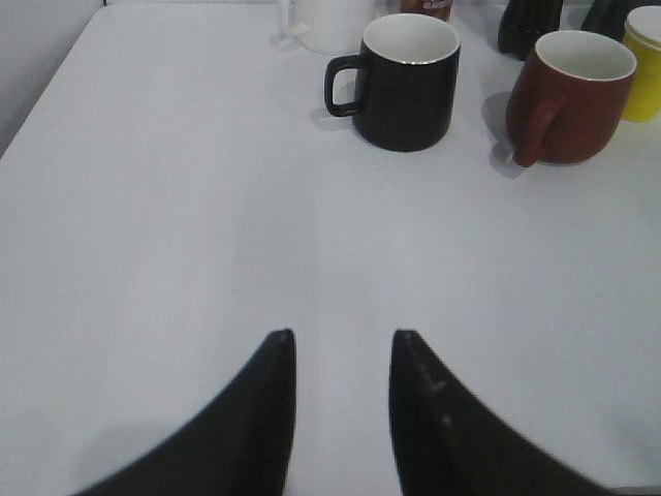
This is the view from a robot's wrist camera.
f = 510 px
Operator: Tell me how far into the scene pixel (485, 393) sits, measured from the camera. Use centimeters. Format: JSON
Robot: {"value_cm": 29.6}
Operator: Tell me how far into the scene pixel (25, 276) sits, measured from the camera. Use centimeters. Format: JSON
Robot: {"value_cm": 35.0}
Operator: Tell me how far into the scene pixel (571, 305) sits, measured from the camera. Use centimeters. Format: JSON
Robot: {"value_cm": 33.8}
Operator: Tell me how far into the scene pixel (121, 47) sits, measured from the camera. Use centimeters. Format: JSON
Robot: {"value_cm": 56.1}
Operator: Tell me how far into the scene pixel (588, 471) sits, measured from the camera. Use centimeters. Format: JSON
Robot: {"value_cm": 26.8}
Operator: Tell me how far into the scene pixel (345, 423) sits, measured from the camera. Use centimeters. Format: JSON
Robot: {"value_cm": 28.4}
